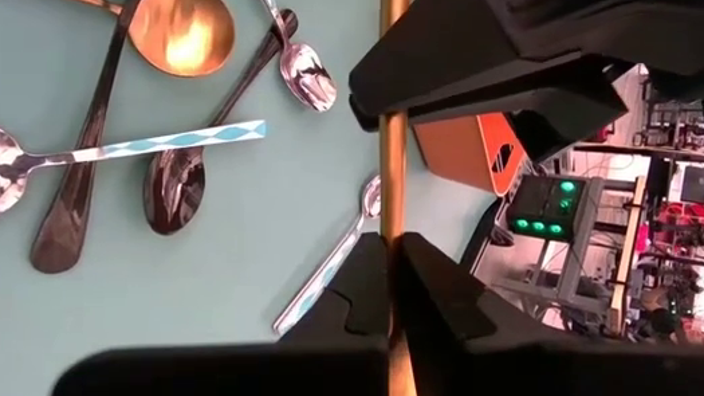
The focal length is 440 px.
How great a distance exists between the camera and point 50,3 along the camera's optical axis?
180 mm

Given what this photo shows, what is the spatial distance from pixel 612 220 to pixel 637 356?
181.05 inches

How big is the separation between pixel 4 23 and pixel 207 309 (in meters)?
0.180

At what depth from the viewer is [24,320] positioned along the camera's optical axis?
19.0 cm

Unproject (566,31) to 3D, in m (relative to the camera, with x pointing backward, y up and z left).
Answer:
(-0.087, 0.033, -0.043)

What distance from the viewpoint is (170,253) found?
24.4 centimetres

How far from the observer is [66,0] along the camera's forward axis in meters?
0.185

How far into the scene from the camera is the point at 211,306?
27.1cm

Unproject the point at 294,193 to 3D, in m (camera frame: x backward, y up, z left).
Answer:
(-0.318, 0.003, 0.043)

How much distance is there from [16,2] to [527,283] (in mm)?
4124

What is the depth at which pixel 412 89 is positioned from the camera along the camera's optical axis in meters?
0.096

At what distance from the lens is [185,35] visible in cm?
21.4

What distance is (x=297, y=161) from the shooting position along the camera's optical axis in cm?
31.5

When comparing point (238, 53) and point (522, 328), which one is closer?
point (522, 328)

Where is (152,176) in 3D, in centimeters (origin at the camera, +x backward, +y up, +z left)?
(-21.8, 1.1, 10.2)

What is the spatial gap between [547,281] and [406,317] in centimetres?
421.6

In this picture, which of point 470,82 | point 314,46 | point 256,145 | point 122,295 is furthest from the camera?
point 314,46

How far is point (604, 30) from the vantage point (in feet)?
0.289

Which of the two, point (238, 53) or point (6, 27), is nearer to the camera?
point (6, 27)

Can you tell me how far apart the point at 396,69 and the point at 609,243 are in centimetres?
442.9

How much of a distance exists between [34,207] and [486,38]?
0.649 feet

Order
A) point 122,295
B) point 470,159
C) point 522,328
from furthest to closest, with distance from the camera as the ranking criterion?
point 470,159 → point 122,295 → point 522,328
